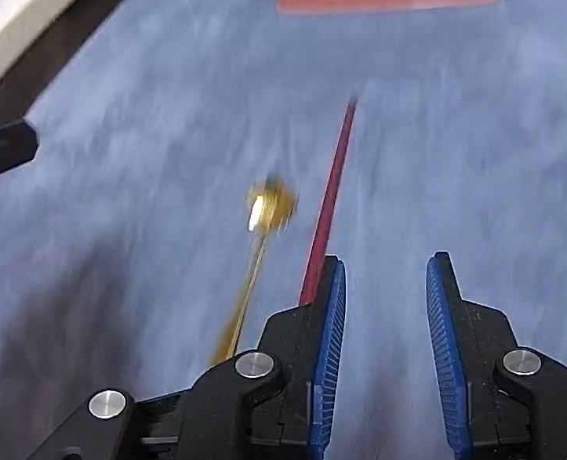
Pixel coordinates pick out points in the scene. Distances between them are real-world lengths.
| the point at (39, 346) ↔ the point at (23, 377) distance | 2.3 cm |
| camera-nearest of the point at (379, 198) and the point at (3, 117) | the point at (379, 198) |
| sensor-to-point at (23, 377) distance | 26.3 cm |
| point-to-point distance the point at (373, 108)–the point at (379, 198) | 6.8 cm |
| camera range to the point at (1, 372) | 27.0 cm |
